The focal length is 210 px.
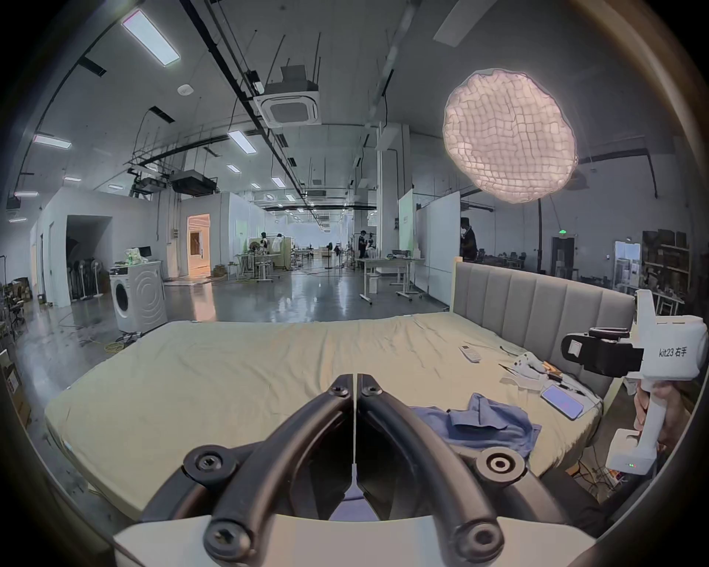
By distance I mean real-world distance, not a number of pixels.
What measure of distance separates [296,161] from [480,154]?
794.5 cm

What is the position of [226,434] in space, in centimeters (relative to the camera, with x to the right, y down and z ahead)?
(-32.1, 37.6, 37.5)

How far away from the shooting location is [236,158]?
5.737 m

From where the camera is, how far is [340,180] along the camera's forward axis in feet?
24.739

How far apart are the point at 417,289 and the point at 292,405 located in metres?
4.230

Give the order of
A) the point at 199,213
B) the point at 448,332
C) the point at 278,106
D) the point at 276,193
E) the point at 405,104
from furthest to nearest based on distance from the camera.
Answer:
the point at 276,193 > the point at 199,213 > the point at 405,104 > the point at 278,106 > the point at 448,332

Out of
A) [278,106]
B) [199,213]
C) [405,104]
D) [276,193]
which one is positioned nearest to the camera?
[278,106]

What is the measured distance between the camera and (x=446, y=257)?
3164mm

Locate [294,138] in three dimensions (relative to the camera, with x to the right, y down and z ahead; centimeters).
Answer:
(-214.4, -515.9, 611.7)

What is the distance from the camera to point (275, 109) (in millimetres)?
2470

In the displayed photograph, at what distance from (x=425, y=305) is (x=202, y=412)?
3326 millimetres

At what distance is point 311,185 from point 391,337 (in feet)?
26.050

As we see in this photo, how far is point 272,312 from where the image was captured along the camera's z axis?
3060mm

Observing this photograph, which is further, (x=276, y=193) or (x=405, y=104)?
(x=276, y=193)

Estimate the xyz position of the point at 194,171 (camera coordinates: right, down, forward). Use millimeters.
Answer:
(-4892, -3436, 4576)

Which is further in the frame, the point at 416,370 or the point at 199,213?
the point at 199,213

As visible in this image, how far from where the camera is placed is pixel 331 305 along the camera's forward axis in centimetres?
342.7

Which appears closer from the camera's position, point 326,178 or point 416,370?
point 416,370

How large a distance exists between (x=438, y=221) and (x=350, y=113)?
454.2 cm

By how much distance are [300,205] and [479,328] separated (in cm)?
737.4

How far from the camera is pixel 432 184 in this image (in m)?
6.776

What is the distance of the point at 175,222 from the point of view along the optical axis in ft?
17.605

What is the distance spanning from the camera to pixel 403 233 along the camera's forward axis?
4.566 metres
